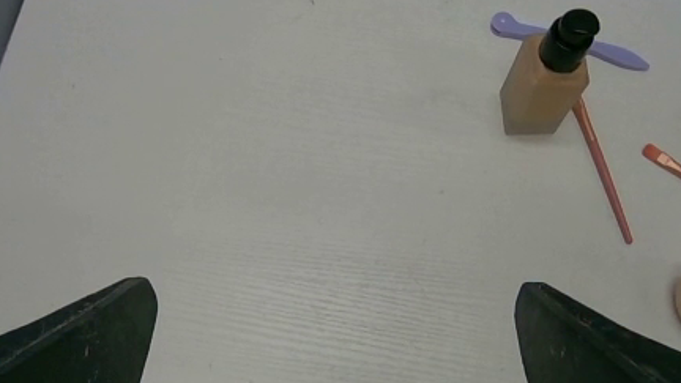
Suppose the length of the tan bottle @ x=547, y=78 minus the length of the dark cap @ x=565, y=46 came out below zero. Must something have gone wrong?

Yes

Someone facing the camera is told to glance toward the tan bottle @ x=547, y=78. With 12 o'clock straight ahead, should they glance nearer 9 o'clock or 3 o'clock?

9 o'clock

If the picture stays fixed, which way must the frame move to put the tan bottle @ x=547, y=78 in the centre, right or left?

Right

